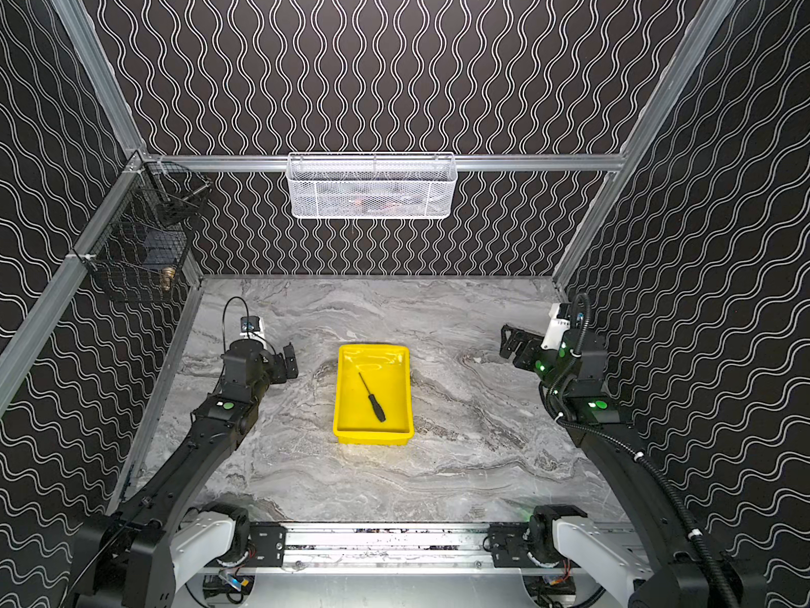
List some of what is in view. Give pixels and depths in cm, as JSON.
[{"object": "white wire mesh basket", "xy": [429, 191], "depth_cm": 87.8}, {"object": "black wire mesh basket", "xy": [139, 238], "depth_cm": 96.1}]
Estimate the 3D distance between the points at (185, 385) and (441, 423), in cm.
65.6
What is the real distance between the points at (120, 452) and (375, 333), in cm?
69.1
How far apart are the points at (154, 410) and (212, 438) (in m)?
0.546
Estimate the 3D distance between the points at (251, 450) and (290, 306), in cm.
43.9
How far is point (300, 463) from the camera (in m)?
0.869
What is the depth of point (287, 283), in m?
1.212
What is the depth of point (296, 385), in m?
0.994
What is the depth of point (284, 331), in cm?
109.6
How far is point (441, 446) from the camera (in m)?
0.892
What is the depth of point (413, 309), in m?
1.152
